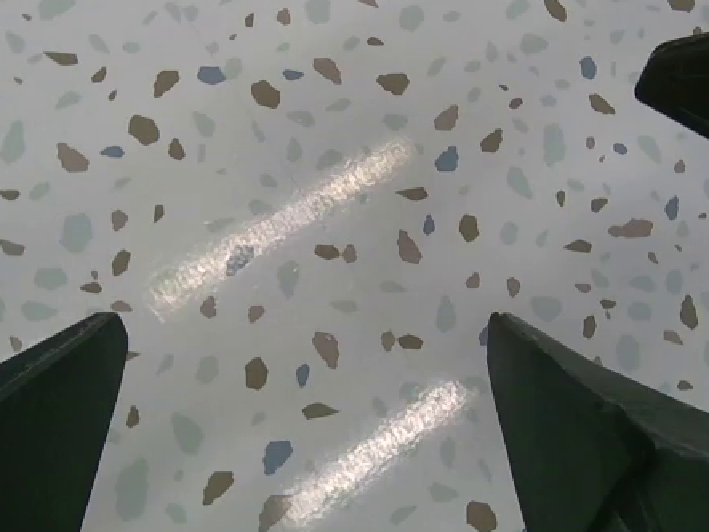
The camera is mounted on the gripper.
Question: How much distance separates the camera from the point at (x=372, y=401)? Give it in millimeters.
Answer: 335 mm.

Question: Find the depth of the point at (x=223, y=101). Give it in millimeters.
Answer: 345 mm.

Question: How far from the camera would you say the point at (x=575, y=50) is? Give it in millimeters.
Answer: 399 mm.

